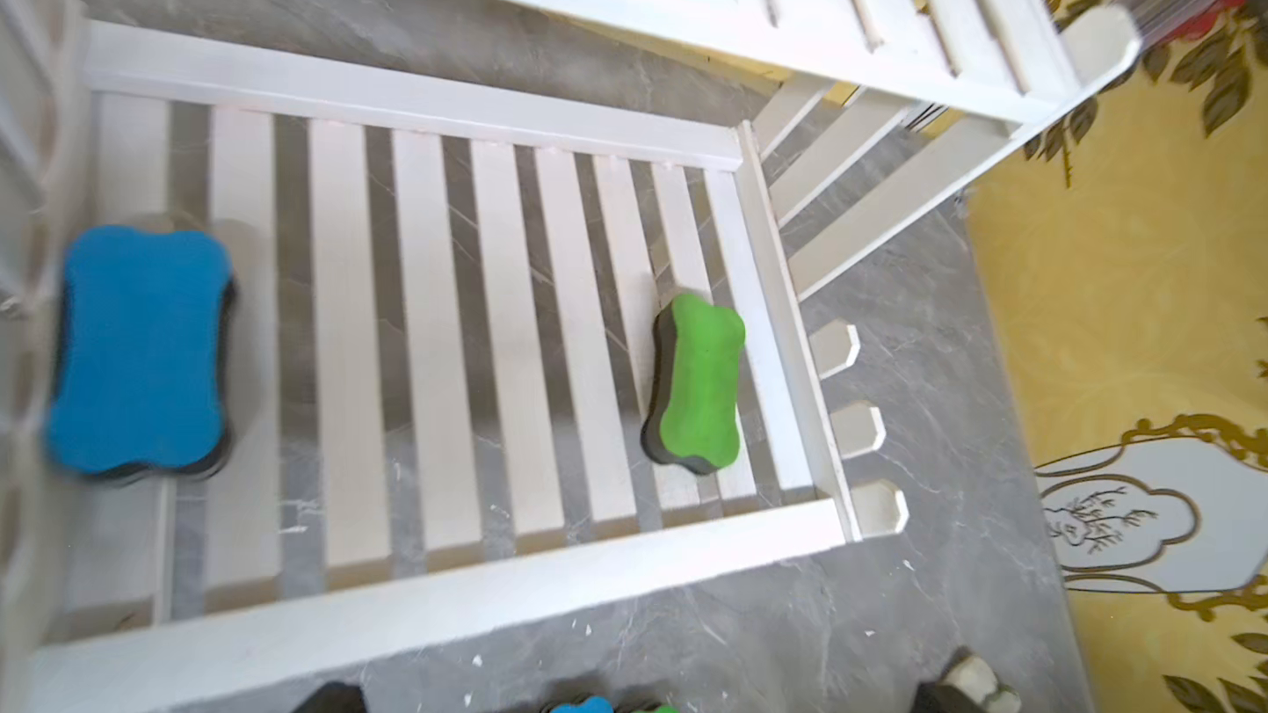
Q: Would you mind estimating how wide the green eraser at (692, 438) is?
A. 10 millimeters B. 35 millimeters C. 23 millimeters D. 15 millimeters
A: B. 35 millimeters
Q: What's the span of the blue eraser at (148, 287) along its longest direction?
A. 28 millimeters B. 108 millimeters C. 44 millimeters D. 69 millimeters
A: D. 69 millimeters
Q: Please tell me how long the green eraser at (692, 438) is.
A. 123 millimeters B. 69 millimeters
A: B. 69 millimeters
